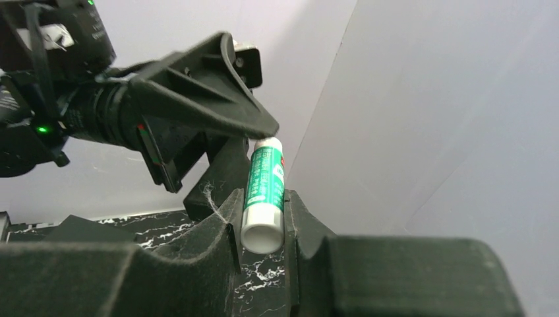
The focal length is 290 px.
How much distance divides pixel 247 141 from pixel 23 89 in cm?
17.3

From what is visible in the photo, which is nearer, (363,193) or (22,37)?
(22,37)

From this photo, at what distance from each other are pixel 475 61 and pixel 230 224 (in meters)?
0.59

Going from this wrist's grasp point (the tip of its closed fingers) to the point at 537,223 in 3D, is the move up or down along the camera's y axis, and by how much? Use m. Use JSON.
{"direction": "down", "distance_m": 0.081}

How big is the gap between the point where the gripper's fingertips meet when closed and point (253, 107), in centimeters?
5.2

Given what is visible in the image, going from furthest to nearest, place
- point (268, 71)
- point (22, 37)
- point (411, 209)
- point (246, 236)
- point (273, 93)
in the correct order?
point (273, 93), point (268, 71), point (411, 209), point (22, 37), point (246, 236)

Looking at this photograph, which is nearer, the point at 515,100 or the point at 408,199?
the point at 515,100

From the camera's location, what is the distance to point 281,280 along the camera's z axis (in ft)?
2.33

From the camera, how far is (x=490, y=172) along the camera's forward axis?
0.50m

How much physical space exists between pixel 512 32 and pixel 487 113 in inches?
5.21

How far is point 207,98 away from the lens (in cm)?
17.1

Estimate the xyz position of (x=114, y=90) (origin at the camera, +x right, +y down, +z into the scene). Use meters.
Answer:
(-0.126, -0.054, 0.215)

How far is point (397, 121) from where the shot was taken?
0.65 meters

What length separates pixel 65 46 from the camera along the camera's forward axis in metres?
0.19

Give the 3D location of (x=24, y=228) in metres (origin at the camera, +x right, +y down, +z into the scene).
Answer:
(-0.571, 0.149, 0.631)

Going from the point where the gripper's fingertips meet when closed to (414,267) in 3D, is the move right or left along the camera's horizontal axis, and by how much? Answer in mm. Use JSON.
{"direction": "right", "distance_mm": 23}

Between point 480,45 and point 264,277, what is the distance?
66.1cm

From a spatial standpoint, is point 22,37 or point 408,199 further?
point 408,199

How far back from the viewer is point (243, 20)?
2.005 ft

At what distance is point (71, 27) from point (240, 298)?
60.3 centimetres

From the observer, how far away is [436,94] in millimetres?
573

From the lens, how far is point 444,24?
1.803 feet

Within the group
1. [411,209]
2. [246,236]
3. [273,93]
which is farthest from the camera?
[273,93]

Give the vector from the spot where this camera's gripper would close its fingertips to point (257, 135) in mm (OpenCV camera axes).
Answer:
(-4, -31, 1)

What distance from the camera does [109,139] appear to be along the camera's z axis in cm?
22.6

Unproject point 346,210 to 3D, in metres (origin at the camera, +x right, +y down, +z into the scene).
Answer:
(0.183, 0.135, 0.789)

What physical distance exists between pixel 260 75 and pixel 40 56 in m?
0.17
